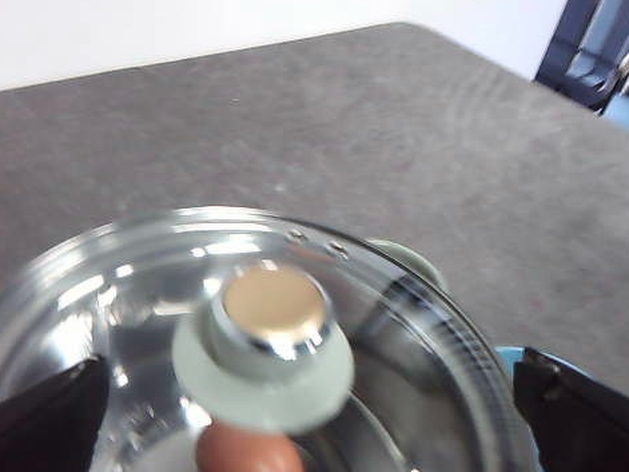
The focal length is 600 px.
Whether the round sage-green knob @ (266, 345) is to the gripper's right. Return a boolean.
False
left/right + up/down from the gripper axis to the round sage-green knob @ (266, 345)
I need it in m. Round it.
0.02 m to the left and 0.04 m down.
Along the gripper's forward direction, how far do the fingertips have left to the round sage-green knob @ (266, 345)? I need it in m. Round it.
0.08 m.
